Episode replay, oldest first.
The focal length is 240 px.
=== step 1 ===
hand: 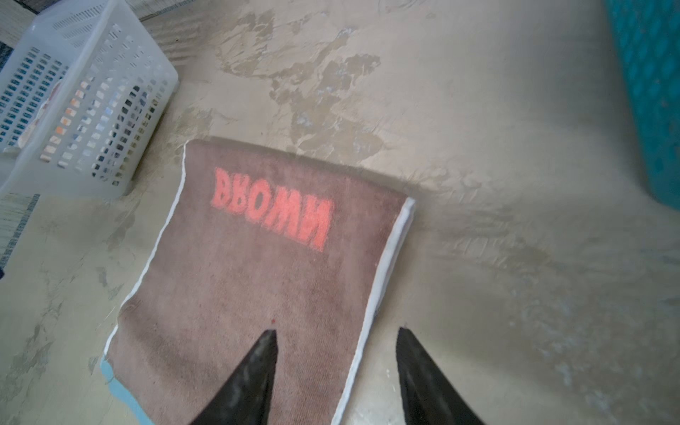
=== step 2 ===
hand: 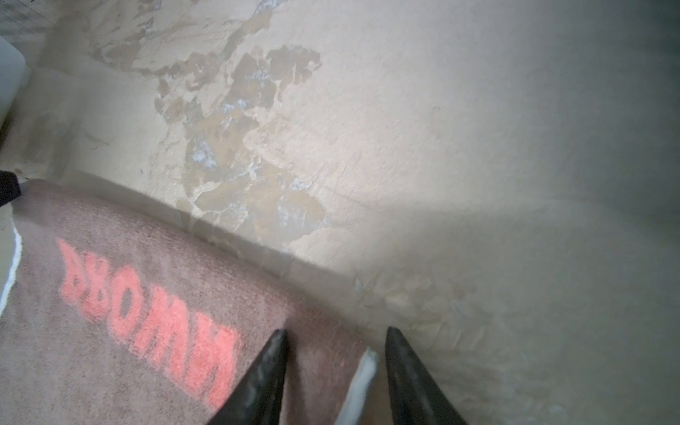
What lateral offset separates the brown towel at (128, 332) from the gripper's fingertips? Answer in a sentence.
Relative to the jaws, the side-to-side position of the brown towel at (128, 332) is 11.4 cm left.
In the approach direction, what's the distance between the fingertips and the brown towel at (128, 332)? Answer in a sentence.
The forward offset of the brown towel at (128, 332) from the gripper's fingertips along the tool axis is 2.9 cm.
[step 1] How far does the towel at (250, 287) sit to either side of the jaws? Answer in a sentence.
The TCP must translate sideways to align with the towel at (250, 287), by 7.3 cm left.
